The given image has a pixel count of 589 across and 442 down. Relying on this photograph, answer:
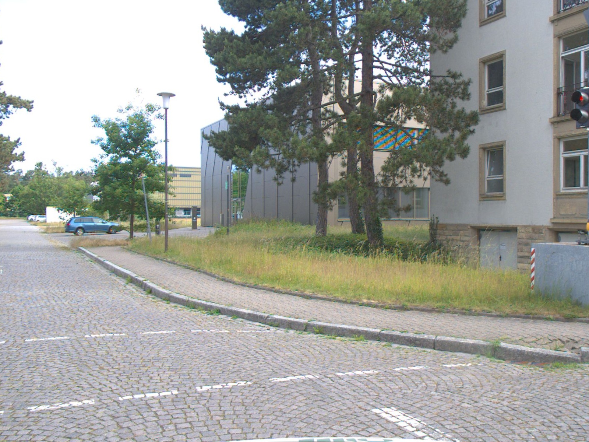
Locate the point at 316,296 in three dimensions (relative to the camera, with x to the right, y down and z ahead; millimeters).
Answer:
(401, 1341, 11056)

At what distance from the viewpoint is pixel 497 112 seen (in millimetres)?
23958

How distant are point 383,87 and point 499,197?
6477 mm

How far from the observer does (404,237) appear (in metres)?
30.5

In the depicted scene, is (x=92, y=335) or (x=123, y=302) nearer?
(x=92, y=335)

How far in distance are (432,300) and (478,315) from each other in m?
0.96

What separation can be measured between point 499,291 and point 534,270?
2.14 feet

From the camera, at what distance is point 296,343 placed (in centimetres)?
783

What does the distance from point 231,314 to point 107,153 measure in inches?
860

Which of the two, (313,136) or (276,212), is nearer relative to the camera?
(313,136)

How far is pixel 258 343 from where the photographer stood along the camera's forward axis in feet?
25.3

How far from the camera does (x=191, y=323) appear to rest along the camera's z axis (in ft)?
29.9

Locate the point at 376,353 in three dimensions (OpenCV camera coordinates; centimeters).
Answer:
(101, 156, 731)

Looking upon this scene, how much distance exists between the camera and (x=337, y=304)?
1048cm

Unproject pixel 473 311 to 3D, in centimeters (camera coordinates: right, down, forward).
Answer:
(281, 136, 926)

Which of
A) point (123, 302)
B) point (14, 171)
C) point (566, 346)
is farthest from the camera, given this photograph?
point (14, 171)

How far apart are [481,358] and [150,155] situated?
92.1ft

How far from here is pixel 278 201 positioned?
4483cm

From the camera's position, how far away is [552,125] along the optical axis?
21.8m

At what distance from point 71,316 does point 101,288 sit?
4.02 m

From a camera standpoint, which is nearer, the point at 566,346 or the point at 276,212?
the point at 566,346

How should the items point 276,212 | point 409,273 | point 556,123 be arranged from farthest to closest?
point 276,212, point 556,123, point 409,273

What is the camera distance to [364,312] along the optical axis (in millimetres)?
9667
